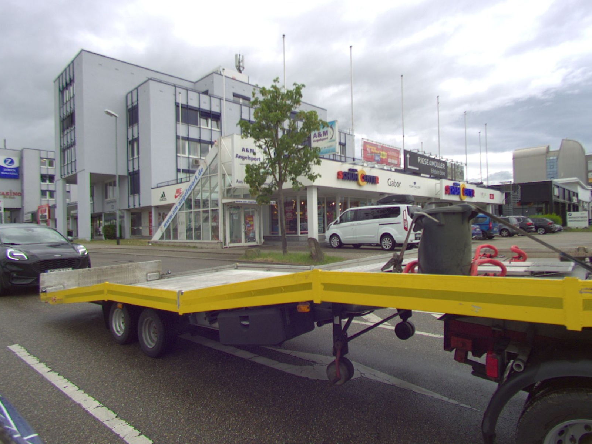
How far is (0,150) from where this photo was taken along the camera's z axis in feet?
227

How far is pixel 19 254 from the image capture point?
25.0 ft

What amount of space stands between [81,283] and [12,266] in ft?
7.66

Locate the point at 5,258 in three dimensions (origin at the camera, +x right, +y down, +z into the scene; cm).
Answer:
(-592, 73, 748)

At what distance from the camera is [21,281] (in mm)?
7485

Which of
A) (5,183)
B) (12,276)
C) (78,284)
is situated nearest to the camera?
(78,284)

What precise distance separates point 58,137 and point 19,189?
4300 cm

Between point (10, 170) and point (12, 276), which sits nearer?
point (12, 276)

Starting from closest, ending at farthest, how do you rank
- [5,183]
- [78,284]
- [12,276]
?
[78,284] → [12,276] → [5,183]

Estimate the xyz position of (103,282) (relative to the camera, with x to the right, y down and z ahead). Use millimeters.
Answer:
(-3452, 1055, 6604)

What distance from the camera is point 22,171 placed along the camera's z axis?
2747 inches

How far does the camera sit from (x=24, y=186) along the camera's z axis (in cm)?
6935

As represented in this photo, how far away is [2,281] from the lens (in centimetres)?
741

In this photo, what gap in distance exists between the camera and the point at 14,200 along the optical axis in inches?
2769

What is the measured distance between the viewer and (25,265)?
757 centimetres

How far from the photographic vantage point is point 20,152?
71.2 metres

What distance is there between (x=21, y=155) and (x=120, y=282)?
272 ft

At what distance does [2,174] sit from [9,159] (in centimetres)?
313

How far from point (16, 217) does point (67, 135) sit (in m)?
51.6

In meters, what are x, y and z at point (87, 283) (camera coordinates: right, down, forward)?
(-3.64, 1.04, 6.41)

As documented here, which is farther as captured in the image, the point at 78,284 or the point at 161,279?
the point at 161,279

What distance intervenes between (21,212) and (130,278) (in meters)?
81.9
